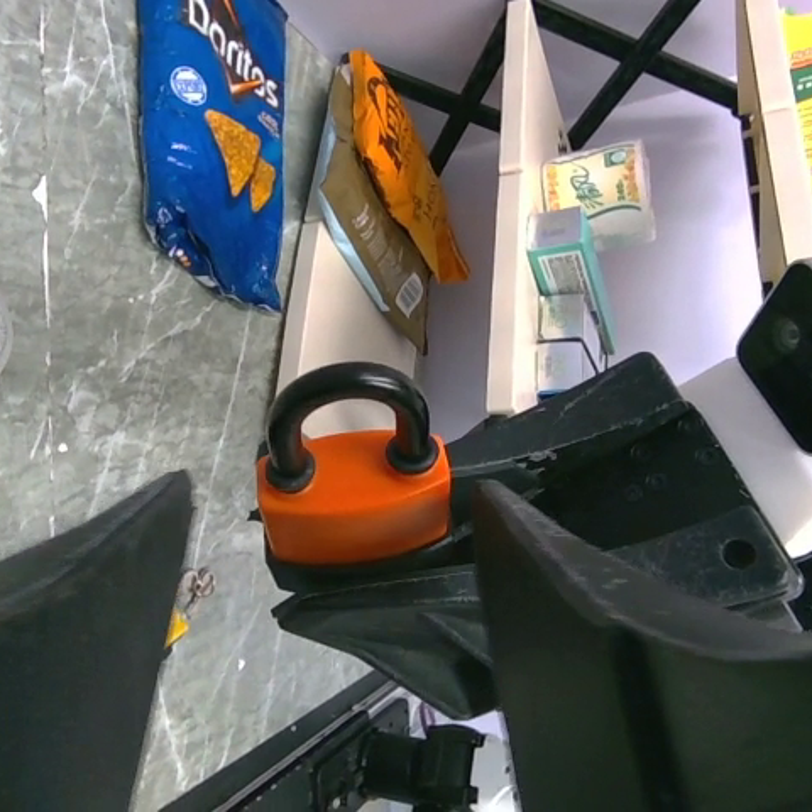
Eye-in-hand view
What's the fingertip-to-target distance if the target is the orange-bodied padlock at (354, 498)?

1.2 centimeters.

